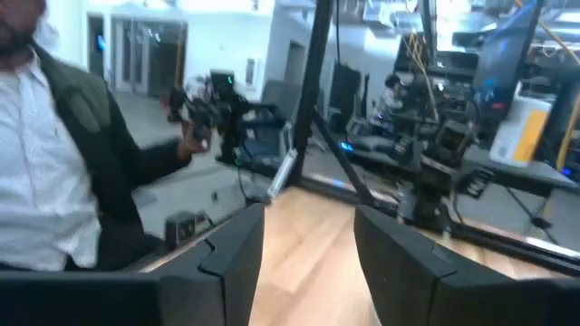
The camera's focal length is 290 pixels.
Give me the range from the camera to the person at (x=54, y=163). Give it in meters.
Estimated at 0.687 m.
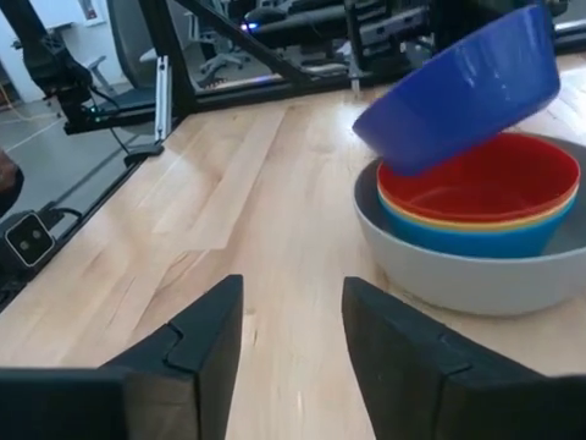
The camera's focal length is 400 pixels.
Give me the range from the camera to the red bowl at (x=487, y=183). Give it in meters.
Estimated at 0.302 m.
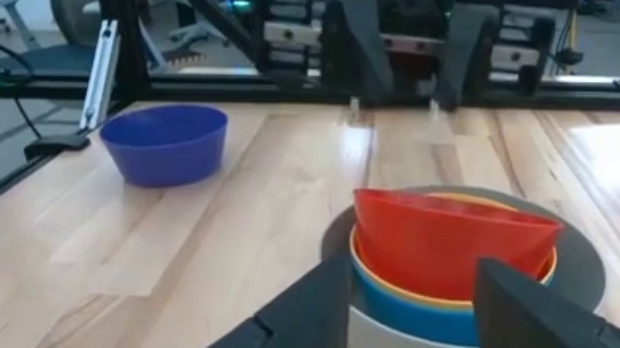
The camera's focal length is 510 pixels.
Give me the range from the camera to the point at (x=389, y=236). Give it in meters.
Estimated at 0.253 m.
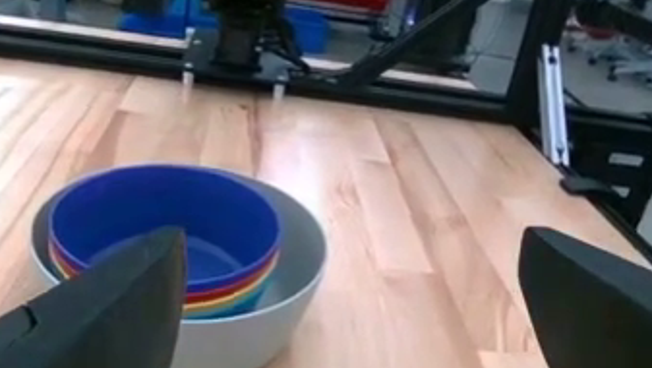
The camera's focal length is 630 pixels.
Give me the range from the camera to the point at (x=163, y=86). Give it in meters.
Estimated at 0.708 m.
